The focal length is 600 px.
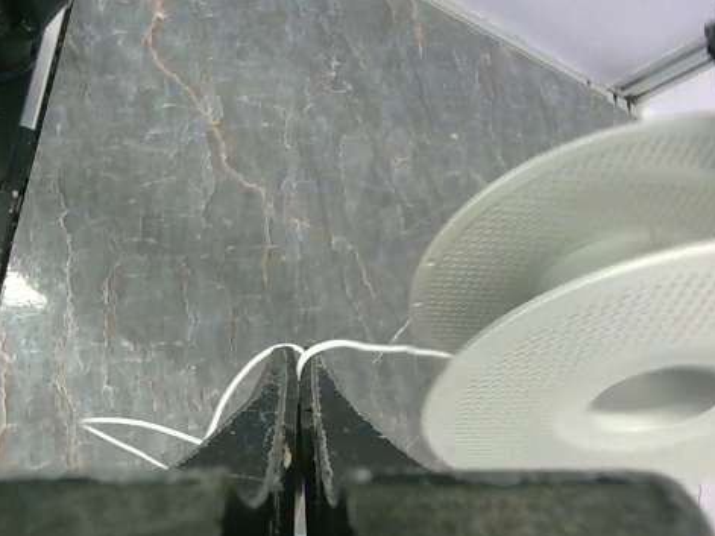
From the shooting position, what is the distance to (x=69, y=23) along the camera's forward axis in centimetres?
42.9

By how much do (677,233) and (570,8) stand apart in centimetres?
59.5

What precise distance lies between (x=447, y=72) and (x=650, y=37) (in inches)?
13.21

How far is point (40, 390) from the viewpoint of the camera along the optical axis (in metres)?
0.359

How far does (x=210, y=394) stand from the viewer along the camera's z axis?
42.2cm

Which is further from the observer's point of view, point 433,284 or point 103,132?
point 103,132

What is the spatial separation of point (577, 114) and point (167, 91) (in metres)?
0.521

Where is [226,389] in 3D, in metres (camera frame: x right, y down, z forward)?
(-0.097, 0.090, 0.430)

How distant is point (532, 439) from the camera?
10.69 inches

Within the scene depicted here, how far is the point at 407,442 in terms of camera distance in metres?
0.508

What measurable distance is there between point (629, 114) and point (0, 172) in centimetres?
76.8

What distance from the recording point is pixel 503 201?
0.251 m

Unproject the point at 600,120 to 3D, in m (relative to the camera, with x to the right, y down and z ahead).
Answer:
(0.308, -0.187, 0.790)

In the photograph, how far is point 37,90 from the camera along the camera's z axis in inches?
15.91

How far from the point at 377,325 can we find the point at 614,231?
0.277 meters

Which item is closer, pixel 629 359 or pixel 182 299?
pixel 629 359

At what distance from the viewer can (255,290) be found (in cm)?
46.2

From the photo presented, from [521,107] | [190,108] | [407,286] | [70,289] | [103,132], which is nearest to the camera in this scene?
[70,289]

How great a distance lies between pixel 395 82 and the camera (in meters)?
0.602

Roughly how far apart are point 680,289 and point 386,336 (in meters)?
0.334

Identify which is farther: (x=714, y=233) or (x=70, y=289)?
(x=70, y=289)

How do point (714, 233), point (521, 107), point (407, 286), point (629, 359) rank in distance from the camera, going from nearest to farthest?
point (629, 359), point (714, 233), point (407, 286), point (521, 107)

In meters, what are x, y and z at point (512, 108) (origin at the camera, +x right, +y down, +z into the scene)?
(0.174, -0.180, 0.696)
